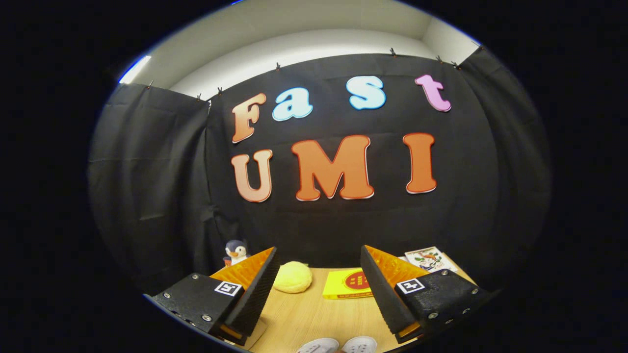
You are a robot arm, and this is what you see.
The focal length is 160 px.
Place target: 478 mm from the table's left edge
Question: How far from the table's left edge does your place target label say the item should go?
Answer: 478 mm

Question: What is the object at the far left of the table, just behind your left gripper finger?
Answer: It is a small penguin toy.

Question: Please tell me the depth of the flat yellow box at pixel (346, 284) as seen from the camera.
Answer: The depth is 458 mm.

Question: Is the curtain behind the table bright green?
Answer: No, it's black.

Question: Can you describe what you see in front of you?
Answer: A wooden table holds a penguin toy, a fluffy yellow object, a yellow box and some white items, with a black curtain bearing colorful letters behind it and two gripper fingers in the foreground.

